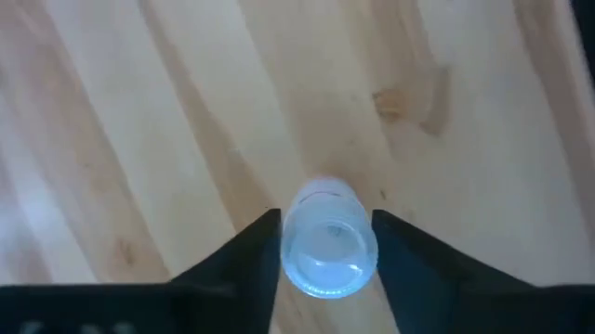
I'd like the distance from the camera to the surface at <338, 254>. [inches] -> 3.7 inches
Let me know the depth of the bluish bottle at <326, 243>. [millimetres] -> 95 millimetres
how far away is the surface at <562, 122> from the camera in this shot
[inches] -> 6.0 inches
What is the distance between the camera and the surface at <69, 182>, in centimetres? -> 16.1 centimetres
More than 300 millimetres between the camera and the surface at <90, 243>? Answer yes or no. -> No
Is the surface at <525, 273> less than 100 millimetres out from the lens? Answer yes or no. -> No
